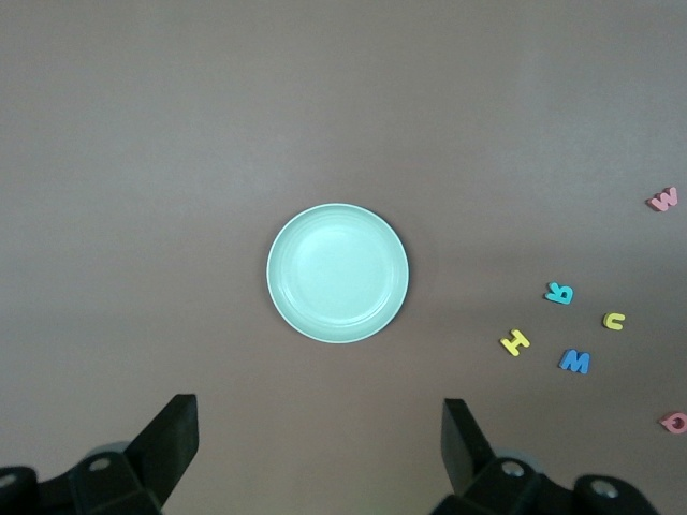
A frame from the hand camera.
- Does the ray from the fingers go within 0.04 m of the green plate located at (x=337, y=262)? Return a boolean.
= true
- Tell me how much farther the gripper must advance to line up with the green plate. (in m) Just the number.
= 0.443
